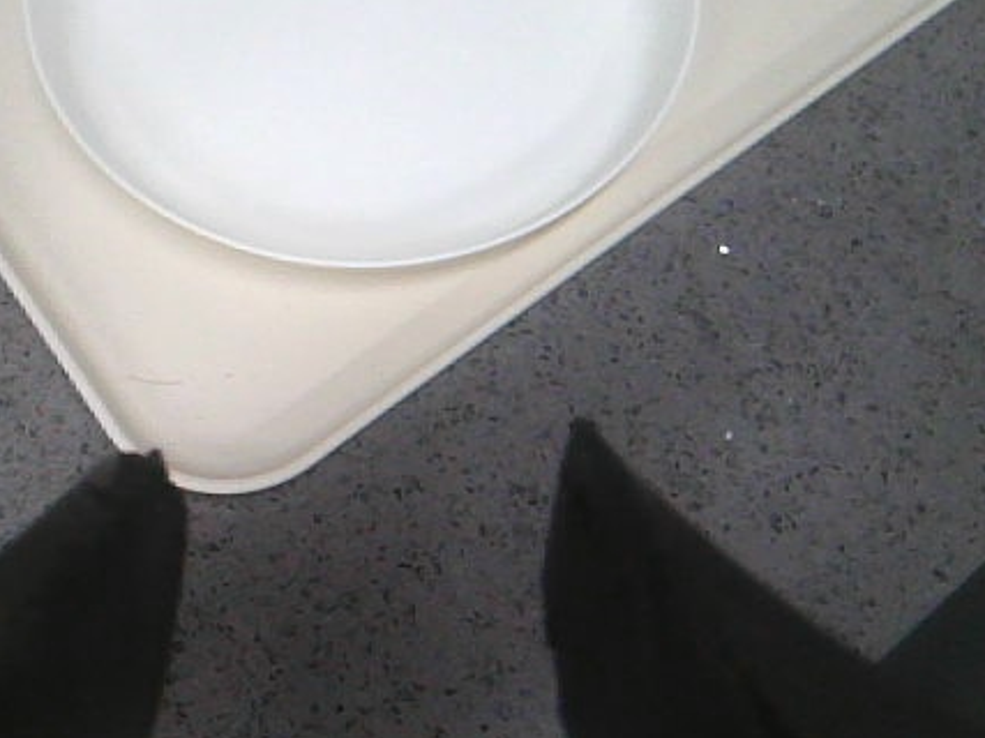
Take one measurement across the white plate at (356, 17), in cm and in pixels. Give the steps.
Real size ≈ 18.2 cm
Edge pixels: (28, 20), (695, 20)
Size in the image = 695 - 28 = 667 px
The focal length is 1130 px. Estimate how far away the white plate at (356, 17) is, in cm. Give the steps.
Distance from the camera = focal length × real size / size in the image = 1130 × 18.2 / 667 = 30.8 cm
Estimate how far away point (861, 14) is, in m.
0.330
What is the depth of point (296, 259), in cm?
28.2
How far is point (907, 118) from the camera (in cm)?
31.6
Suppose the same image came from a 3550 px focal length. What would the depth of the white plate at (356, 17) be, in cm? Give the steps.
Distance from the camera = focal length × real size / size in the image = 3550 × 18.2 / 667 = 96.9 cm
